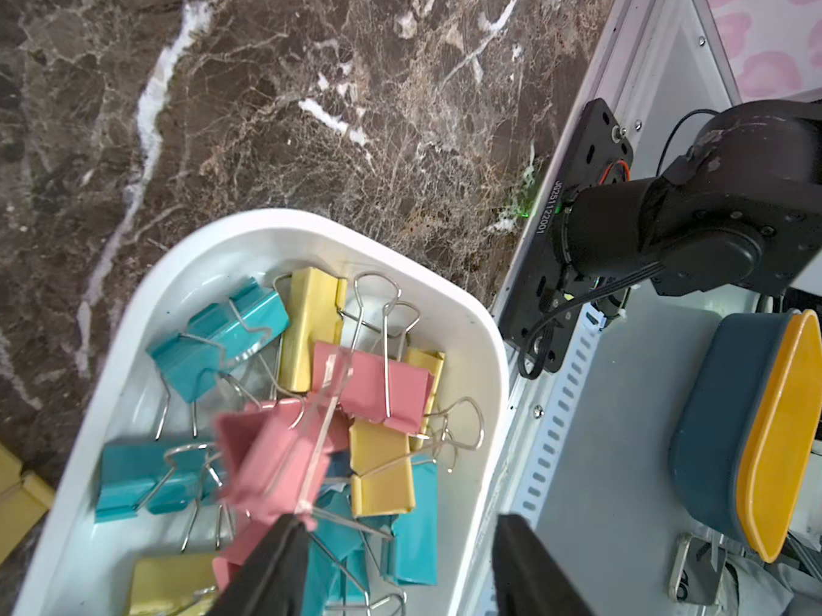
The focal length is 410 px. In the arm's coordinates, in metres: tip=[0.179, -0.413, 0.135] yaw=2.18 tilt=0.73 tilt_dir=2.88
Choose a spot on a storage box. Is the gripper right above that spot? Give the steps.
Storage box: pixel (272, 223)
Spot straight below the gripper: (297, 447)
Offset right in the image ≈ -0.013 m
Offset up in the image ≈ 0.074 m
Image right, in the arm's axes = (cos(yaw), sin(yaw)) = (cos(2.18), sin(2.18)) = (-0.572, 0.820)
Image up, in the arm's axes = (-sin(yaw), cos(yaw)) = (-0.820, -0.572)
Move = offset right * image right + offset up * image up = -0.013 * (-0.572, 0.820) + 0.074 * (-0.820, -0.572) = (-0.053, -0.053) m
Goal = tip + move = (0.179, -0.413) + (-0.053, -0.053) = (0.126, -0.466) m
Length of the move = sqrt((-0.053)^2 + (-0.053)^2) = 0.075 m
Lined up (within 0.02 m)? 0.075 >= 0.02, so no
